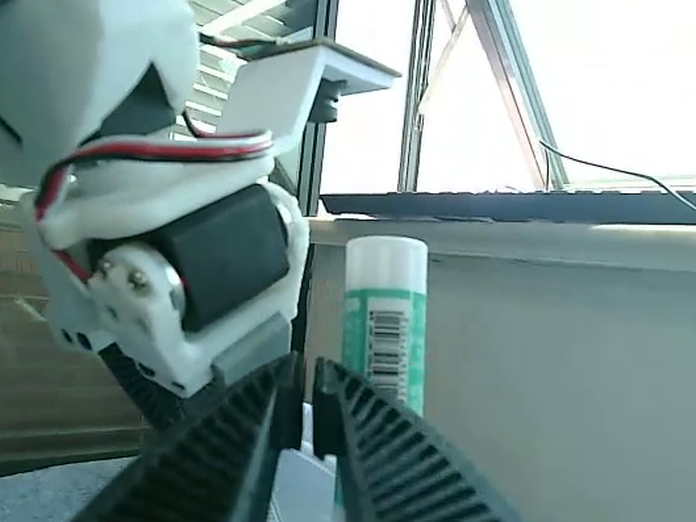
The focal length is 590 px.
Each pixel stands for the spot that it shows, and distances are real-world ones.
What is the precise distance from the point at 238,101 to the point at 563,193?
0.345m

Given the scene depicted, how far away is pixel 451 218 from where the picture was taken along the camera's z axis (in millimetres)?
539

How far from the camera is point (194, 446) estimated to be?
0.316ft

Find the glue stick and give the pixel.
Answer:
(386, 318)

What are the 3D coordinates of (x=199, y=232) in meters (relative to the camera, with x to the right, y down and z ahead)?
(-0.030, -0.006, 0.119)

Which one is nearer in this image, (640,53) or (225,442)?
(225,442)

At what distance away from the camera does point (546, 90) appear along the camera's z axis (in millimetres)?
933

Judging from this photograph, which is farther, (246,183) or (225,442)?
(246,183)

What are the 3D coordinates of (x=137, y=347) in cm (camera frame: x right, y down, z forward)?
(-4.5, 1.8, 12.6)

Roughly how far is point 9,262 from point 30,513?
26.8cm

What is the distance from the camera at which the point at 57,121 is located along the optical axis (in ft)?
0.381

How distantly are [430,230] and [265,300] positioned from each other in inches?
17.07

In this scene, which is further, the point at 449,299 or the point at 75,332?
the point at 449,299

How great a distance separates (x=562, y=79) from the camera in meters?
0.907

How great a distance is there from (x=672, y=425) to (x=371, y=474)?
39.9 centimetres

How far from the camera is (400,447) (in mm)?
97

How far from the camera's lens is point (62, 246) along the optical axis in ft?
0.383

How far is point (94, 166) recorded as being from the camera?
4.77 inches
